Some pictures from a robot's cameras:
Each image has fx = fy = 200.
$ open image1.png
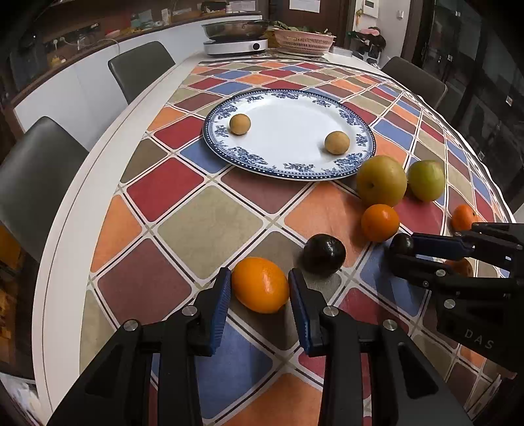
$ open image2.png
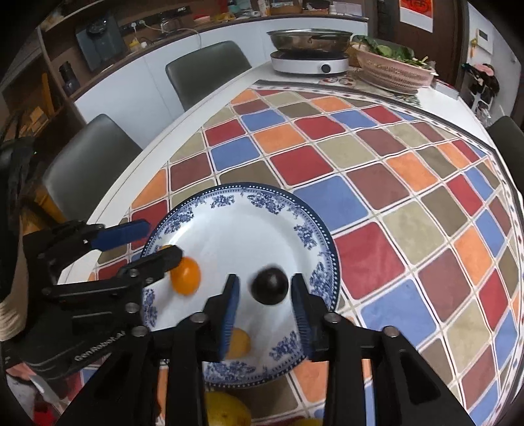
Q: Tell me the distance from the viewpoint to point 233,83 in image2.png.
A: 0.506 m
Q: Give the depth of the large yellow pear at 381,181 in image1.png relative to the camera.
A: 0.140 m
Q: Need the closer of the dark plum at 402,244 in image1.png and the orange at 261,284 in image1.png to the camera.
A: the orange
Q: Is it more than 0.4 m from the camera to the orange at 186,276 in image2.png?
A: nope
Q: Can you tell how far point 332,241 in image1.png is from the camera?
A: 0.127 m
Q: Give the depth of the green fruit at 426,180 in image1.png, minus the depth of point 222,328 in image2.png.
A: 0.079 m
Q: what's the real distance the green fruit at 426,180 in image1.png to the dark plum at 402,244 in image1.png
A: 0.088 m
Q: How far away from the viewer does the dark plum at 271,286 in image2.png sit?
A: 0.108 m
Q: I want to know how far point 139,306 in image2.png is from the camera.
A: 0.083 m
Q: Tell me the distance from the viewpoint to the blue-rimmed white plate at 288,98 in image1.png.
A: 0.276 m
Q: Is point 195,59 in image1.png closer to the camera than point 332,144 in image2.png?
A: nope
